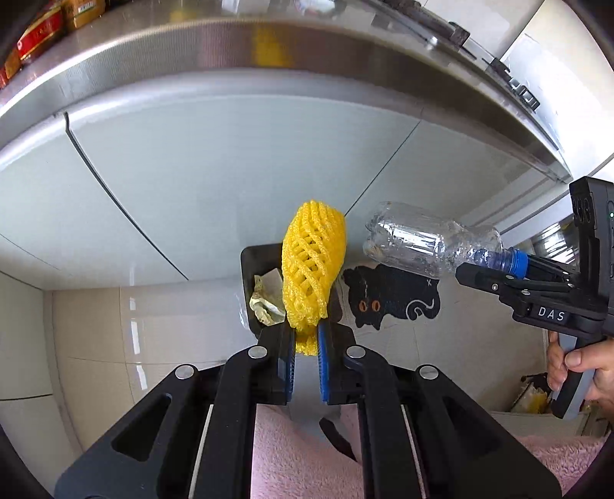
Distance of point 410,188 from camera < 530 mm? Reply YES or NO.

YES.

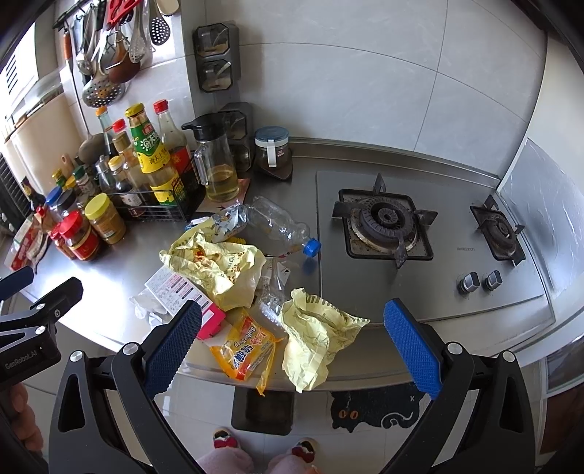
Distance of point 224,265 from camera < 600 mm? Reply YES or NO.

YES.

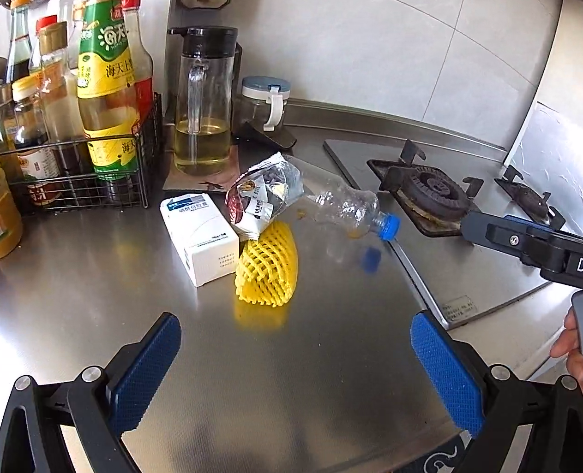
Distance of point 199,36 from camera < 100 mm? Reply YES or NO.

NO.

